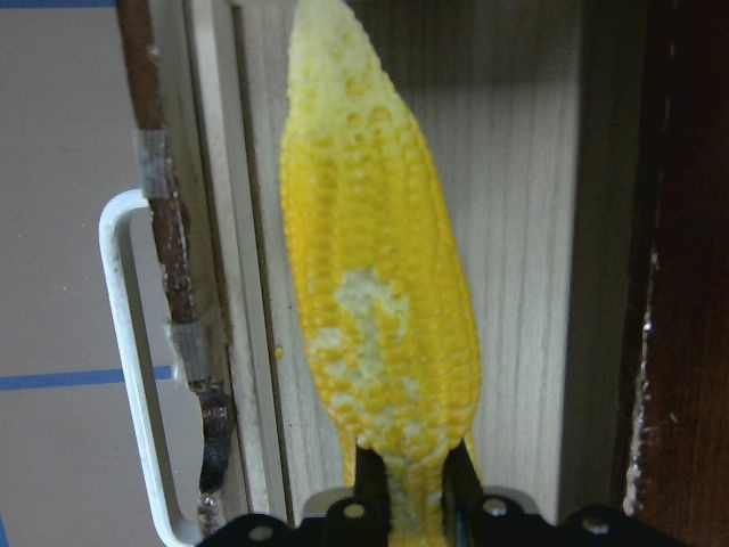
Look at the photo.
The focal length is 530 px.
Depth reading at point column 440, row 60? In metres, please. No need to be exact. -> 0.23 meters.
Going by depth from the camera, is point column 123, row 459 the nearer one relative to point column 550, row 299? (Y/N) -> N.
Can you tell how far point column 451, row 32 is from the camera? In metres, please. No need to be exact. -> 0.22 meters.
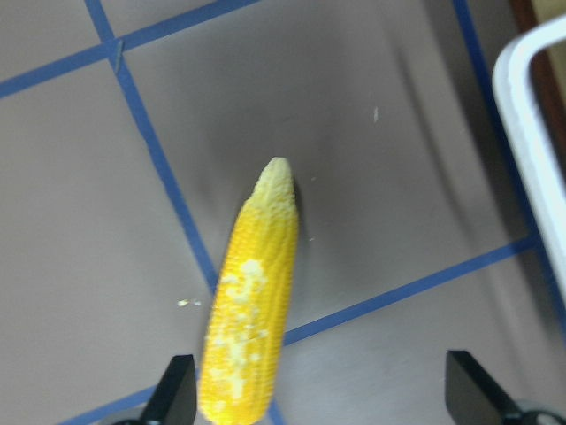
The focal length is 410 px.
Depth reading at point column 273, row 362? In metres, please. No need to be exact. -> 0.28 meters.
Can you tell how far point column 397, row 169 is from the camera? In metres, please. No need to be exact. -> 0.30 meters.
